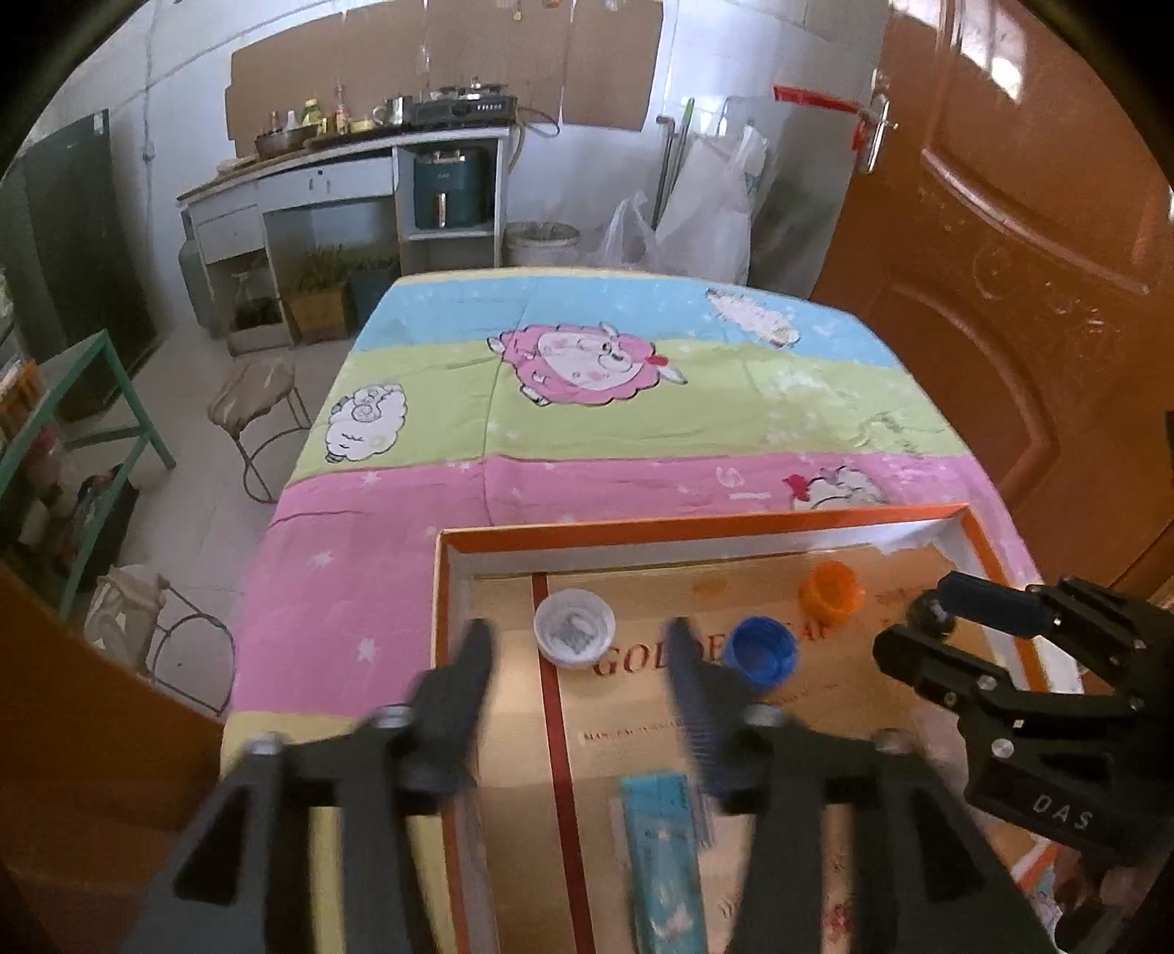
Which side of the orange cap seen at (831, 588), right or left from the camera's view, is nearer to the stool seen at (254, 390) for a hand to reach in?
left
With view-space z negative in front of the camera, would the white cap seen at (574, 630) or the teal flat packet seen at (665, 852) have a z of smaller magnitude? Answer the white cap seen at (574, 630) or the teal flat packet seen at (665, 852).
the teal flat packet
In a horizontally mirrored copy of this shot, the blue cap seen at (764, 650) sits on which side of the stool seen at (254, 390), left or right?
left
Which way, left or right in the image, would the white cap seen at (574, 630) be shoved if the orange cap seen at (831, 588) were pushed straight into it?
left
With a horizontal ruler's zero at the left edge of the photo, which has the smaller reading, the white cap seen at (574, 630) or the blue cap seen at (764, 650)?
the white cap
Suppose a cable pulls the orange cap seen at (831, 588) and the teal flat packet seen at (665, 852) toward the lens at the same speed. Does the teal flat packet seen at (665, 852) arrive first?
yes
